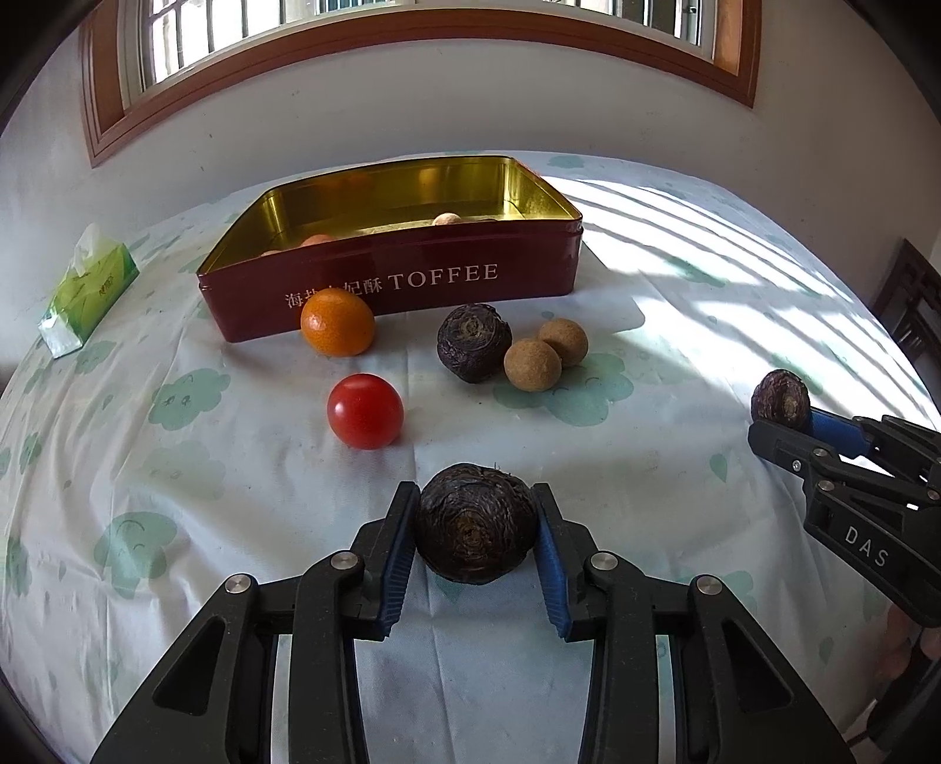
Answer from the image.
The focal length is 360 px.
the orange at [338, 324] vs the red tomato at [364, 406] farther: orange
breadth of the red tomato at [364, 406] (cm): 2.9
